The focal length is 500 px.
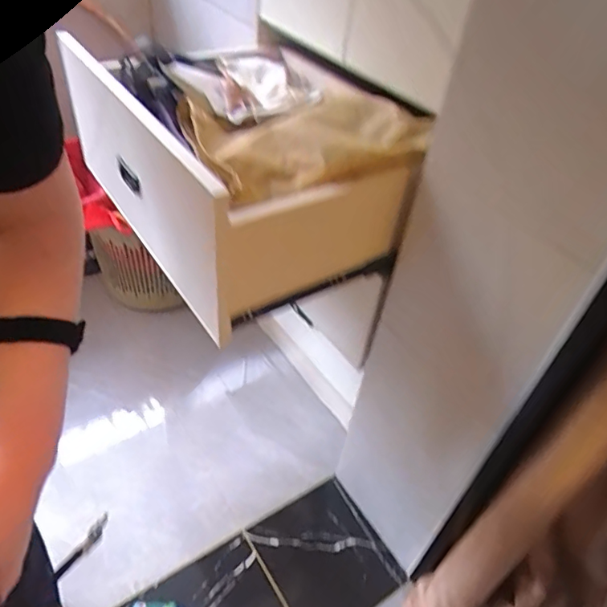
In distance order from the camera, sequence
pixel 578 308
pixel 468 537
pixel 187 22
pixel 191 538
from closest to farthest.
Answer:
pixel 578 308 → pixel 468 537 → pixel 191 538 → pixel 187 22

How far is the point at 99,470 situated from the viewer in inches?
48.84

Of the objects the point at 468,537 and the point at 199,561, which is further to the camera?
the point at 199,561

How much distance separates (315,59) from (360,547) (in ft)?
3.66

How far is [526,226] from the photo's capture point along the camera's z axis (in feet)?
1.78

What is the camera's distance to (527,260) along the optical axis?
58.8 centimetres

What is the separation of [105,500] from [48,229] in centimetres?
96.1

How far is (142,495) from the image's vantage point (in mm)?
1225

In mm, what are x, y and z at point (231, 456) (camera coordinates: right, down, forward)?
(-192, 408, 1335)

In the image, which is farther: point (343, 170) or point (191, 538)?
point (191, 538)

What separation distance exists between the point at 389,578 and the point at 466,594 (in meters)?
0.19

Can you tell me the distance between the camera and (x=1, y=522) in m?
0.37

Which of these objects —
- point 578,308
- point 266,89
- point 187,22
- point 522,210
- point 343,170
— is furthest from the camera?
point 187,22

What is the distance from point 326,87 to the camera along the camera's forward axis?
107.6 centimetres

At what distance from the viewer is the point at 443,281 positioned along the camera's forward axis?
752mm

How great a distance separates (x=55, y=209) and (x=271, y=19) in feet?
3.02

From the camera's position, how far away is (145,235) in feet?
2.85

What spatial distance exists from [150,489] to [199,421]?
234 millimetres

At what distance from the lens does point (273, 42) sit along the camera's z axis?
1179mm

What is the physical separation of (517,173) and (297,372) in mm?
1148

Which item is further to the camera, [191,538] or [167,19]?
[167,19]

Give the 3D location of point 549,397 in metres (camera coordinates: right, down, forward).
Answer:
(0.356, 0.135, 0.724)

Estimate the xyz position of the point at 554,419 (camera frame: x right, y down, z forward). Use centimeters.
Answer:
(36.9, 17.1, 73.7)
